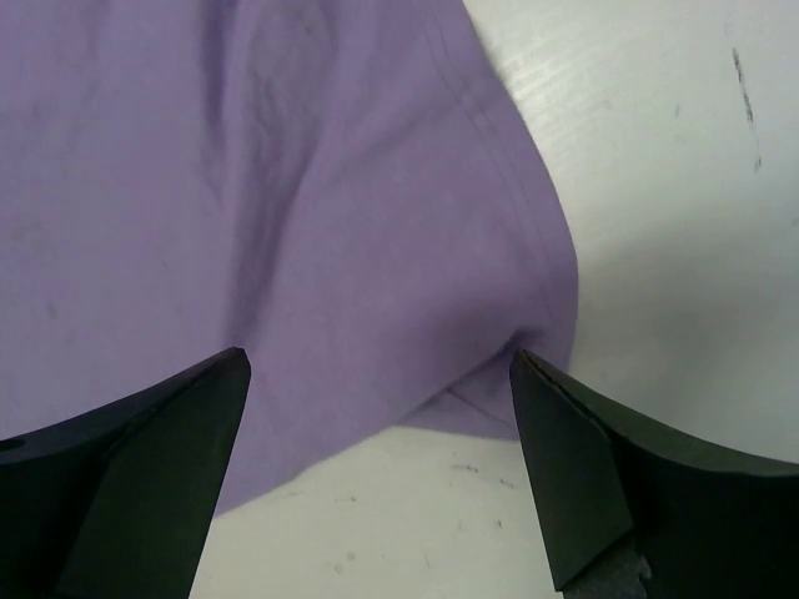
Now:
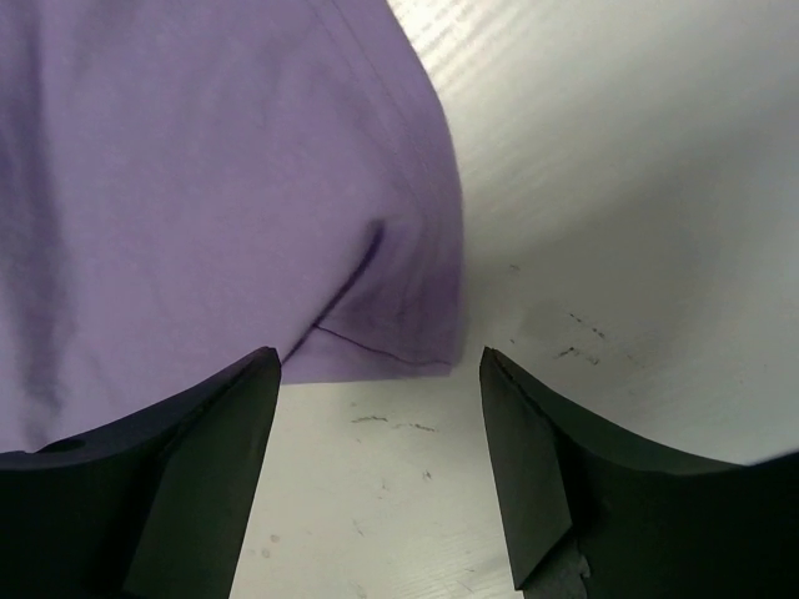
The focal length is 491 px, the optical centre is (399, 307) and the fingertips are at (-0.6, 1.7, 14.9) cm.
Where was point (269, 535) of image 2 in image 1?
[346, 554]
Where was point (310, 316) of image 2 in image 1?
[447, 382]
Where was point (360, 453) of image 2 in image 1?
[448, 495]
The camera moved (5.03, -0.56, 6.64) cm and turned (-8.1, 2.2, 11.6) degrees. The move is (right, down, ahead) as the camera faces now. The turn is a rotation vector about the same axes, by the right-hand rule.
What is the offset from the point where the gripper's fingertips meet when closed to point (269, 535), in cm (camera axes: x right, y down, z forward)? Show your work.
In image 1: (346, 554)
Lens distortion: small
With the camera's turn undone = (346, 554) rotated by (8.1, -2.2, -11.6) degrees = (372, 480)
Disparity in x = 372 - 269 = 103 px
Pixels from centre = 372 - 399 = -27 px
Depth = (focal length · move right - pixels from centre · move ahead) / disparity = (491 · 5.03 - (-27) · 6.64) / 103 = (2469.73 - (-179.28)) / 103 = 2649.01 / 103 = 25.7 cm
Right of the camera ≈ -6.9 cm
Down from the camera ≈ 12.1 cm
From the fingertips = (right, down, depth) - fingertips = (-6.9, 12.1, 25.7) - (-0.6, 1.7, 14.9) = (-6.3, 10.4, 10.8) cm
Would the fingertips close on that exact spot? no
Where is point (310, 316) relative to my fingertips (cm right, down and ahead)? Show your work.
In image 1: (447, 382)
Lens distortion: small
With the camera's turn undone = (447, 382) rotated by (8.1, -2.2, -11.6) degrees = (435, 303)
Disparity in x = 435 - 310 = 125 px
Pixels from centre = 435 - 399 = 36 px
Depth = (focal length · move right - pixels from centre · move ahead) / disparity = (491 · 5.03 - 36 · 6.64) / 125 = (2469.73 - 239.04) / 125 = 2230.69 / 125 = 17.8 cm
Right of the camera = (x - centre x) · depth / focal length = (310 - 399) · 17.8 / 491 = -3.2 cm
Down from the camera = (y - centre y) · depth / focal length = (316 - 307) · 17.8 / 491 = 0.3 cm
From the fingertips = (right, down, depth) - fingertips = (-3.2, 0.3, 17.8) - (-0.6, 1.7, 14.9) = (-2.6, -1.4, 2.9) cm
Would the fingertips close on that exact spot? no
